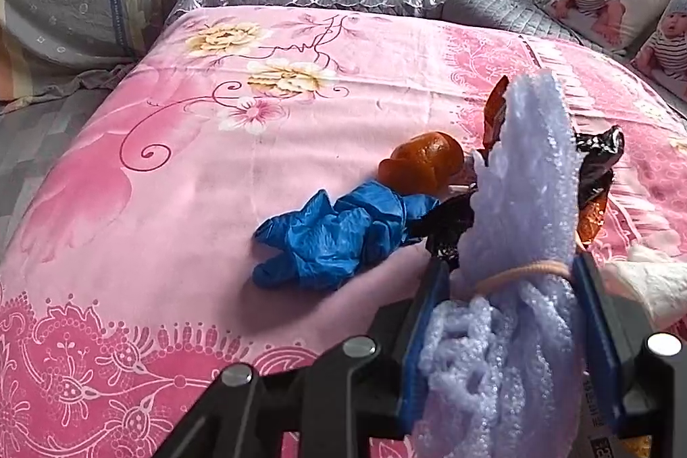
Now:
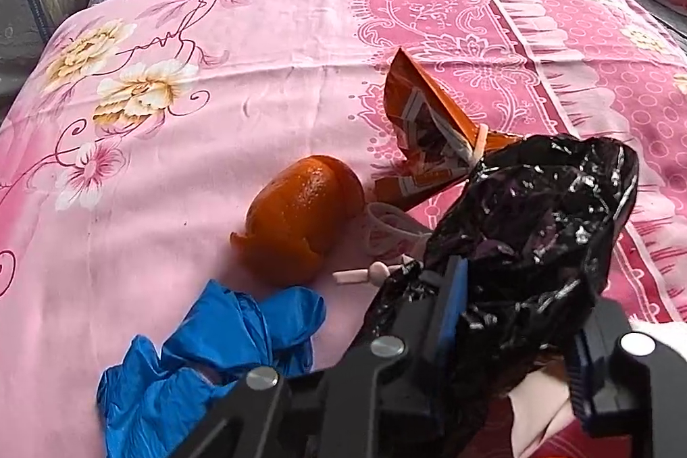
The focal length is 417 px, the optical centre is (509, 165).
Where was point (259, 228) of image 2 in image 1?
[406, 156]
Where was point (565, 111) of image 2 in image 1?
hidden
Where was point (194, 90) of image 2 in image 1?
[336, 85]
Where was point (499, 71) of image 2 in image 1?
hidden
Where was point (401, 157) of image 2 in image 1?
[482, 148]
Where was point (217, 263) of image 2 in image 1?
[363, 180]
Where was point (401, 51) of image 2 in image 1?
[503, 79]
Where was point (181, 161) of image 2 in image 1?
[333, 123]
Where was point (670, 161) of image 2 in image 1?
[656, 183]
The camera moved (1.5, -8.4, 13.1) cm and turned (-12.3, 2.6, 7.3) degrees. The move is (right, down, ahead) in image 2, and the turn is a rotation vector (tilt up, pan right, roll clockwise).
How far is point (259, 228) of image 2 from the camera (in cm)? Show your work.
Match in image 1: (406, 156)
Lens distortion: too large to triangulate
Estimated depth ≈ 15.2 cm
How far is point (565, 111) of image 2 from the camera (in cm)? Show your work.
Match in image 1: hidden, so can't triangulate
Estimated depth ≈ 29.0 cm
